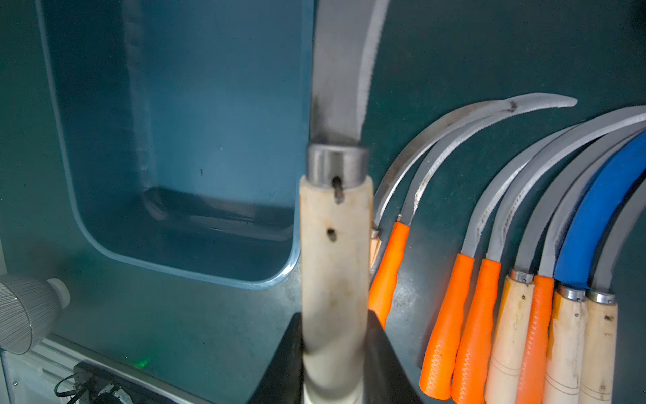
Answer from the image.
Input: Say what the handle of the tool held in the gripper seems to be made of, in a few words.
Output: Pale wood
Input: Let me know the depth of the small sickle located at column 334, row 245.
Output: 6.1 cm.
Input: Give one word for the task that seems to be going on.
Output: Sorting
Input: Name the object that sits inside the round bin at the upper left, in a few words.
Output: The bin is rectangular and empty
